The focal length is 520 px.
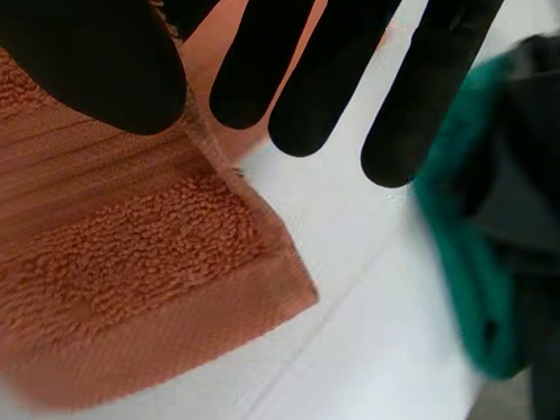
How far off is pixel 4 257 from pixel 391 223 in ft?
0.746

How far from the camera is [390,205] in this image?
321mm

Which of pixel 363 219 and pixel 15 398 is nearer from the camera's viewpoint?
pixel 15 398

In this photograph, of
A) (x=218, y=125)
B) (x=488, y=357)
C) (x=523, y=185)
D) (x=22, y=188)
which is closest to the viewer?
(x=22, y=188)

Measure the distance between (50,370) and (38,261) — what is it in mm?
40

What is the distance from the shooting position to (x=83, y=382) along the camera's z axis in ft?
0.567

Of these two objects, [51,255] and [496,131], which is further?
[496,131]

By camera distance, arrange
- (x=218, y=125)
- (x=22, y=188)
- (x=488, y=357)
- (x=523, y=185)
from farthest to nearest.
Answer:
1. (x=488, y=357)
2. (x=523, y=185)
3. (x=218, y=125)
4. (x=22, y=188)

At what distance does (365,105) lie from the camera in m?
0.319

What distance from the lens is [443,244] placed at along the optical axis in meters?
0.335

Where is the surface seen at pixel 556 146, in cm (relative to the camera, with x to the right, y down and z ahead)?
(13.9, -3.3, 27.1)

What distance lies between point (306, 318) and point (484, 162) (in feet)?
0.445

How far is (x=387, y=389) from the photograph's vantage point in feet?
0.958

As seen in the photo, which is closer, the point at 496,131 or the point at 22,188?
the point at 22,188

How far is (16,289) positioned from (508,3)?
1.798 ft

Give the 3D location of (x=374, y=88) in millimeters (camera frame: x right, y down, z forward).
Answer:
(59, -77, 328)

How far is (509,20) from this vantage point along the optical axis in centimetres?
52.5

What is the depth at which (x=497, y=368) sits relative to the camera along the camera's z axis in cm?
34.0

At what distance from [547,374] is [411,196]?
4.76 inches

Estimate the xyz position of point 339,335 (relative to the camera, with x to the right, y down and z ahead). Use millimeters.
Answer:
(29, 63, 271)

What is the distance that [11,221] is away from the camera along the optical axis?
0.144 m

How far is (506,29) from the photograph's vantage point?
513 mm
